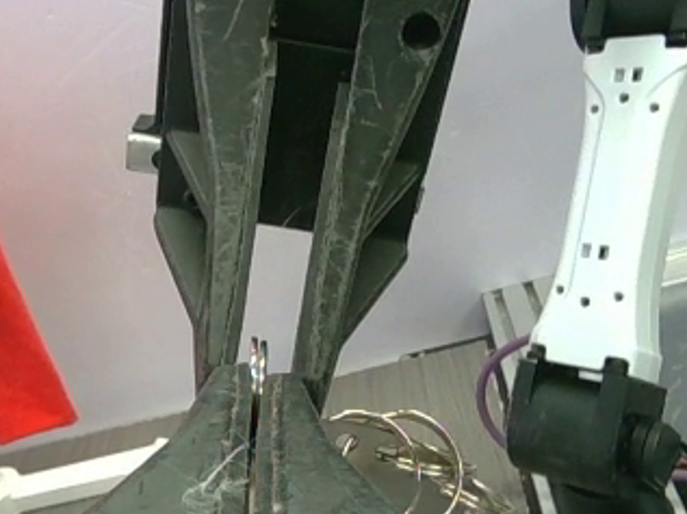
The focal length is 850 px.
Q1. When you look at this photo, can you tell me which of the two, the point at [397, 55] or the point at [282, 484], is positioned farther away from the camera that took it?
A1. the point at [397, 55]

Q2. Can you tell how far the point at [638, 439] is from the camera? Use metres.
A2. ~0.473 meters

Q3. Judging from the image, how far is the point at [434, 400] from the point at [638, 439]? Use metres.
A3. ~0.279 meters

Q4. How far off is the point at [464, 313] from the point at [306, 148]? Use metres.
A4. ~0.659 meters

